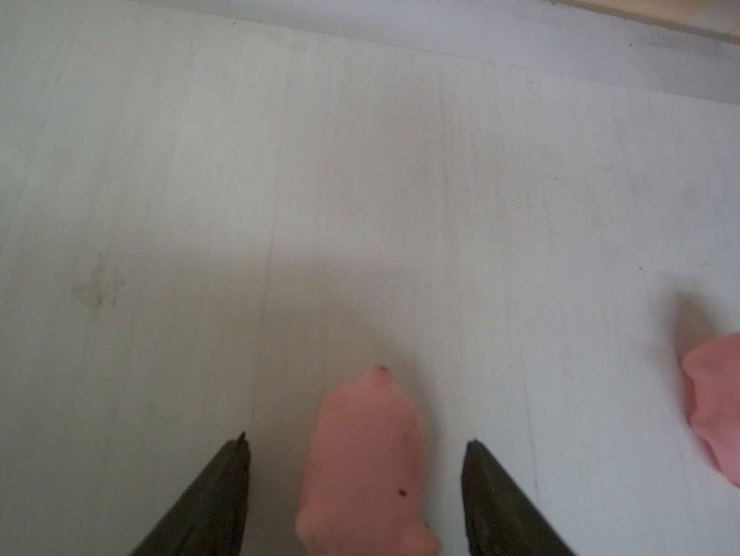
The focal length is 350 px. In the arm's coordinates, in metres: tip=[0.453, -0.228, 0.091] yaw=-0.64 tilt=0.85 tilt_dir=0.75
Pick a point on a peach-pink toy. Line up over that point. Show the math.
Peach-pink toy: at (365, 535)
Going straight down, the gripper lands at: (355, 460)
Gap right in the picture ≈ 0.000 m
Gap up in the picture ≈ -0.014 m
Picture right, in the arm's axes = (cos(yaw), sin(yaw)) = (cos(-0.64), sin(-0.64)) = (0.802, -0.597)
Picture up, in the arm's axes = (-sin(yaw), cos(yaw)) = (0.597, 0.802)
Move = gap right * picture right + gap up * picture up = 0.000 * (0.802, -0.597) + (-0.014) * (0.597, 0.802) = (-0.008, -0.011) m
New position = tip + move = (0.453, -0.228) + (-0.008, -0.011) = (0.445, -0.239) m
Distance to move = sqrt((-0.008)^2 + (-0.011)^2) = 0.014 m
Lined up to begin with (within 0.02 m)? 0.014 < 0.02, so yes
